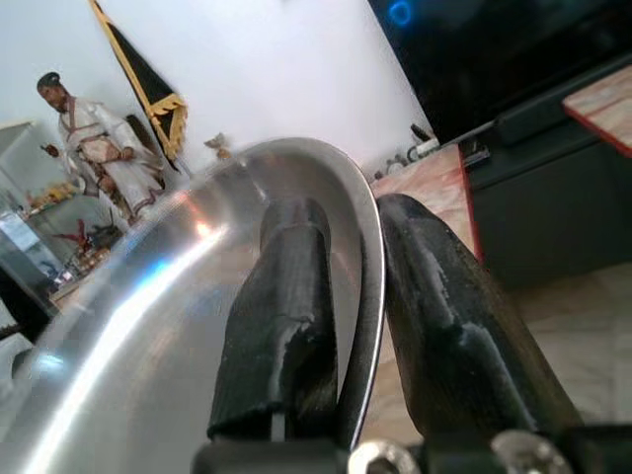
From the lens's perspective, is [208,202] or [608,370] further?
[608,370]

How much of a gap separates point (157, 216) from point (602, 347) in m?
1.025

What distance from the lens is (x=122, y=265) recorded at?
207 mm

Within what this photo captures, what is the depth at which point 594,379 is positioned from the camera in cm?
84.6

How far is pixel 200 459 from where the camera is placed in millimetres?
54

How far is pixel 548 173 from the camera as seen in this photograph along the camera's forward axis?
0.841m

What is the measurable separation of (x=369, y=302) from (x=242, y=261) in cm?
12.4

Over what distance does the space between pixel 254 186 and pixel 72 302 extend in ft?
0.377

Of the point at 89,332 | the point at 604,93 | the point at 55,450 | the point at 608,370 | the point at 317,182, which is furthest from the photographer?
the point at 608,370

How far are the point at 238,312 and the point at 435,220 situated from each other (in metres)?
0.043

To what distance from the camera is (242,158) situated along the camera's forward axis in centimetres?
17.6

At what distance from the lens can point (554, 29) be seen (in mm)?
919

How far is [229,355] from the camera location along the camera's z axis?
0.211 feet

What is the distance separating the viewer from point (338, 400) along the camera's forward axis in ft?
0.219

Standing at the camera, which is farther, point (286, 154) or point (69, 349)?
point (69, 349)

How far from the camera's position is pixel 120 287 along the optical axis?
20.6 centimetres

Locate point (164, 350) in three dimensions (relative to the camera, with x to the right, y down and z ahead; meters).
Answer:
(-0.072, 0.054, 0.189)

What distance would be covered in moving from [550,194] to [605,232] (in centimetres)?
15.3

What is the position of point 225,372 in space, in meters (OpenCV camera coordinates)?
(-0.014, 0.022, 0.064)

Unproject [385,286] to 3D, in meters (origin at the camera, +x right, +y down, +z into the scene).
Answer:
(0.013, 0.009, 0.073)

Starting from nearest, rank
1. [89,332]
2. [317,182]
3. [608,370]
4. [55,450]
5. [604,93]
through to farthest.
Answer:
[317,182], [55,450], [89,332], [604,93], [608,370]

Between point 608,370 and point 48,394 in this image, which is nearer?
point 48,394
